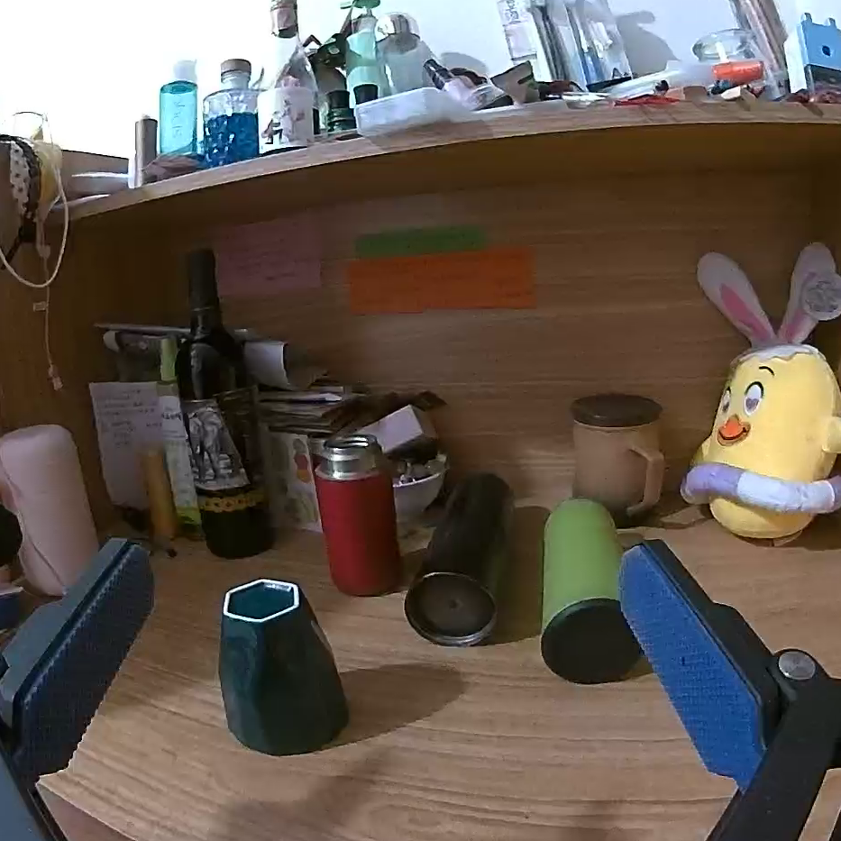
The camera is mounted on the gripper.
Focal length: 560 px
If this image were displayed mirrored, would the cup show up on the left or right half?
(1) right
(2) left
2

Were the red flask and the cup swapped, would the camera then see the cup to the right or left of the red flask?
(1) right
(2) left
2

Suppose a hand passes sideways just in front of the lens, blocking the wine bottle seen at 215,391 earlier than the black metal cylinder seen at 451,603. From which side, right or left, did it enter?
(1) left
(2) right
1

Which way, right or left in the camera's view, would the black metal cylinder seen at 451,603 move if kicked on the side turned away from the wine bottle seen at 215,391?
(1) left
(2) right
1

